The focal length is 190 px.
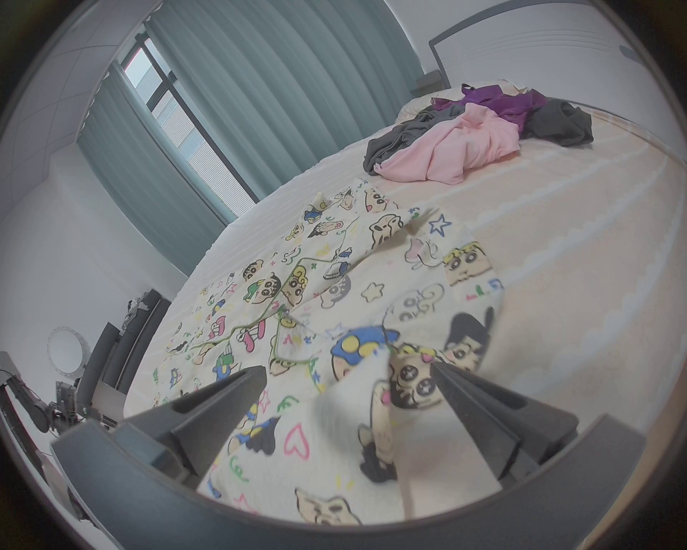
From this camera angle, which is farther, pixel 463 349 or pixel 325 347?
pixel 325 347

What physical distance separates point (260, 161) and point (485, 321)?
176.5 cm

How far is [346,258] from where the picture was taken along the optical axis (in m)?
0.216

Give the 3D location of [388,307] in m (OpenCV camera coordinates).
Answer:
(0.038, 0.027, 0.152)

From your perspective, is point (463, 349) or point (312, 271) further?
point (312, 271)

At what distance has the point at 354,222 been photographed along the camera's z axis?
0.245 metres

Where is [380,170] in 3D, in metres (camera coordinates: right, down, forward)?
(0.073, -0.202, 0.325)

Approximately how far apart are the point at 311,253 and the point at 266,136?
1522 millimetres

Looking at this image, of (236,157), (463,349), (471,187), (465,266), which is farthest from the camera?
(236,157)

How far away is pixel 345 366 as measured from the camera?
116mm

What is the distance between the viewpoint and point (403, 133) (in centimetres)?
29.0

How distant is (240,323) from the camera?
0.745 feet

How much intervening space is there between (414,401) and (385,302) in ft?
0.281

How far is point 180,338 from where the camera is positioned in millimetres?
324

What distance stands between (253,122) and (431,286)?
1730 millimetres

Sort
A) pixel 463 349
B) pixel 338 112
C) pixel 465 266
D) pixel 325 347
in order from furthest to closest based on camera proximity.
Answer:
pixel 338 112 > pixel 325 347 > pixel 465 266 > pixel 463 349

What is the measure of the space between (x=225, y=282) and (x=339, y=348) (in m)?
0.404

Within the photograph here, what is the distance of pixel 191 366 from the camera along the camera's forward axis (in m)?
0.236

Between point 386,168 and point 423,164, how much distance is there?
0.068 metres

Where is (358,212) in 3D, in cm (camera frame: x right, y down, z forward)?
(2.2, -8.9, 25.6)

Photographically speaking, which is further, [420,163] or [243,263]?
[243,263]

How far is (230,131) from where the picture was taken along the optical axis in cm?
112.8

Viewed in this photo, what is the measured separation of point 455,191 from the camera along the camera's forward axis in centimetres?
21.5
